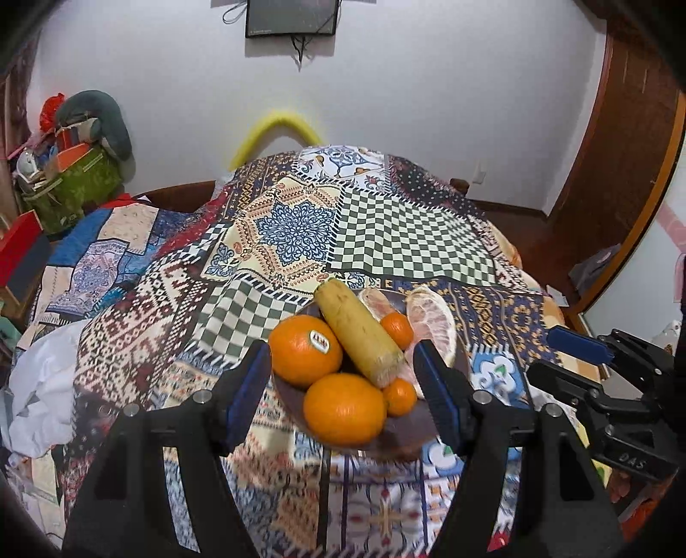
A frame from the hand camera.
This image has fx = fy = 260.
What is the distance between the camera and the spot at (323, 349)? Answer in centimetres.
Estimated at 20.1 centimetres.
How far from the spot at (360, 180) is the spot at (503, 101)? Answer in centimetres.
Just about 139.8 centimetres.
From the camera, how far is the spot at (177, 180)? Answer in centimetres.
121.8 centimetres from the camera.
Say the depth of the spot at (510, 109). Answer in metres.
Looks like 1.127 metres.
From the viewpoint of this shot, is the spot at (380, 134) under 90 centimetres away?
No.
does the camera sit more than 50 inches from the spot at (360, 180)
No.
